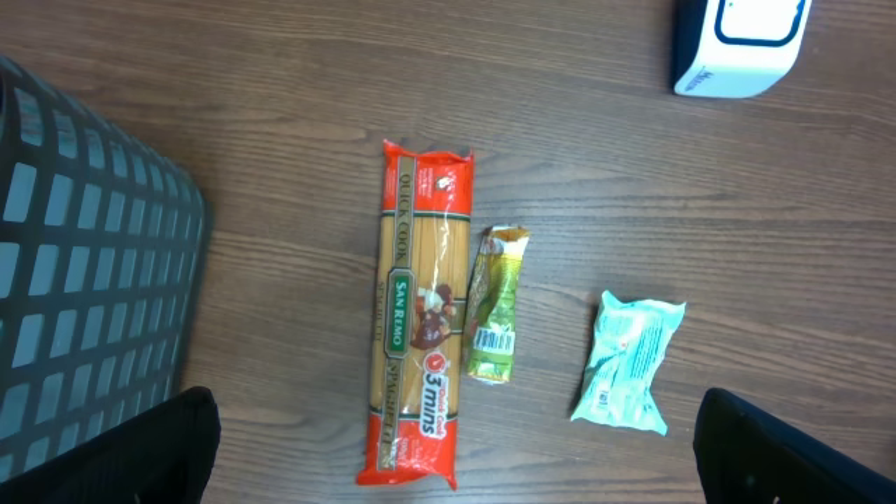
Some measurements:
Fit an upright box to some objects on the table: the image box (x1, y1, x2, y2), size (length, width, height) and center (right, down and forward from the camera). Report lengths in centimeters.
green yellow snack packet: [463, 227, 529, 384]; [13.4, 4.4, 5.7]; [4.0, 4.5, 41.4] cm
red spaghetti packet: [357, 141, 475, 490]; [30.0, 8.2, 4.2]; [-2.6, 5.5, 42.0] cm
light blue packet: [571, 291, 686, 435]; [12.1, 8.2, 2.9]; [17.0, 10.3, 42.7] cm

